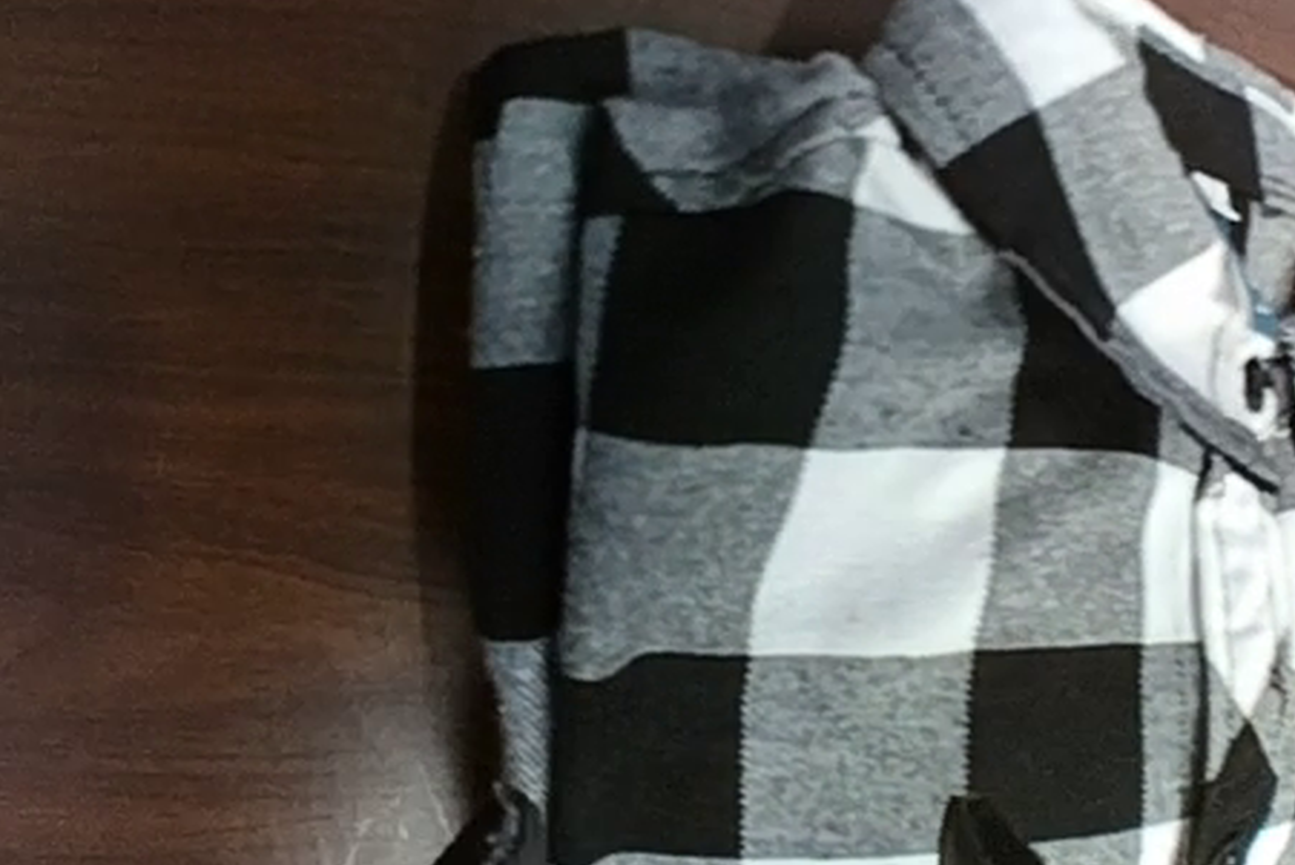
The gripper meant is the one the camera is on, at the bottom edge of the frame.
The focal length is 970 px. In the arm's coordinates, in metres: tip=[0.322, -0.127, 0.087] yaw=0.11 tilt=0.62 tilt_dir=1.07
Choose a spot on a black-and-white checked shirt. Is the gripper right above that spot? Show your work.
Black-and-white checked shirt: pixel (977, 400)
Going straight down, the gripper lands at: (625, 724)
Error right in the picture ≈ 0.057 m
Error up in the picture ≈ 0.048 m
Picture right, in the arm's axes = (cos(yaw), sin(yaw)) = (cos(0.11), sin(0.11)) = (0.994, 0.110)
Picture up, in the arm's axes = (-sin(yaw), cos(yaw)) = (-0.110, 0.994)
Move = error right · picture right + error up · picture up = 0.057 · (0.994, 0.110) + 0.048 · (-0.110, 0.994) = (0.051, 0.054) m
Goal = tip + move = (0.322, -0.127) + (0.051, 0.054) = (0.373, -0.073) m
Distance to move = √(0.051² + 0.054²) = 0.074 m
Lined up (within 0.02 m)? 0.074 ≥ 0.02, so no
